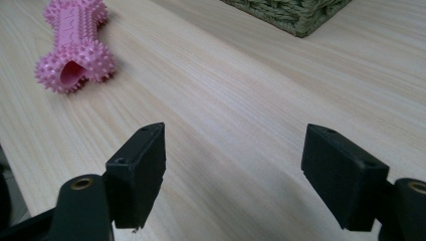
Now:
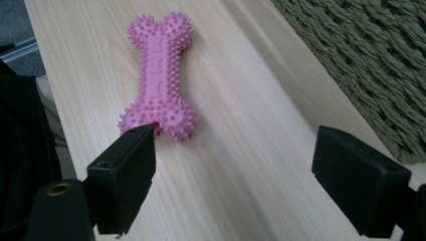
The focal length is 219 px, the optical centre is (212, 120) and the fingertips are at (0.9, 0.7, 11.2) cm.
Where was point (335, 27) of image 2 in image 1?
out of view
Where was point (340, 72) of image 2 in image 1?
out of view
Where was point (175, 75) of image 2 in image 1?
[87, 28]
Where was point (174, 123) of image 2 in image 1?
[89, 59]
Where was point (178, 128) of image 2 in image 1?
[95, 63]
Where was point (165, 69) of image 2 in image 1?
[76, 24]
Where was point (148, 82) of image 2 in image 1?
[60, 37]
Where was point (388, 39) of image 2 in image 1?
out of view
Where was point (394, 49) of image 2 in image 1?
out of view
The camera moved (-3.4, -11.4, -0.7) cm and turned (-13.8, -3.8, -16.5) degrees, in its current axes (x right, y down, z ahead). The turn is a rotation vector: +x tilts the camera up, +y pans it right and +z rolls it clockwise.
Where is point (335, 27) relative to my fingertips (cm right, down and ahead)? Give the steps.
Match in image 1: out of view, so can't triangulate
Estimated depth ≈ 16.3 cm
Right of the camera = (x − centre x) × depth / focal length = (335 − 212) × 16.3 / 219 = 9.2 cm
Down from the camera = (y − centre y) × depth / focal length = (27 − 120) × 16.3 / 219 = -6.9 cm
From the fingertips = (right, down, depth) − fingertips = (9.2, -6.9, 16.3) − (0.9, 0.7, 11.2) = (8.3, -7.6, 5.1) cm
Between the fingers? no
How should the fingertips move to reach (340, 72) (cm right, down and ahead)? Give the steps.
Match in image 1: out of view, so can't triangulate
Estimated depth ≈ 17.5 cm
Right of the camera = (x − centre x) × depth / focal length = (340 − 212) × 17.5 / 219 = 10.2 cm
Down from the camera = (y − centre y) × depth / focal length = (72 − 120) × 17.5 / 219 = -3.8 cm
From the fingertips = (right, down, depth) − fingertips = (10.2, -3.8, 17.5) − (0.9, 0.7, 11.2) = (9.3, -4.5, 6.3) cm
Between the fingers? no
